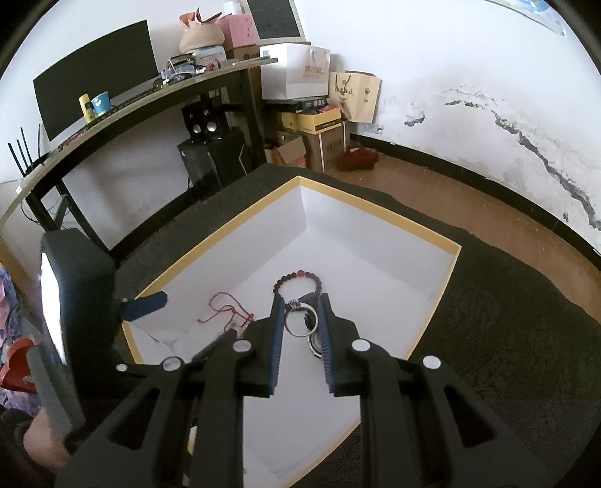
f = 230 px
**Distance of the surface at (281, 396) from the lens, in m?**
Approximately 0.225 m

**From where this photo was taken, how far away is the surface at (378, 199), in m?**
Approximately 0.452 m

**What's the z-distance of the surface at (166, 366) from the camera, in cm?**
Approximately 6.0 cm

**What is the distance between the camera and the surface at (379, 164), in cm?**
Approximately 142.3 cm

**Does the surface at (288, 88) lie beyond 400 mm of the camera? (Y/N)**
Y

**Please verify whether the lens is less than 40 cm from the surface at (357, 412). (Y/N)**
Y

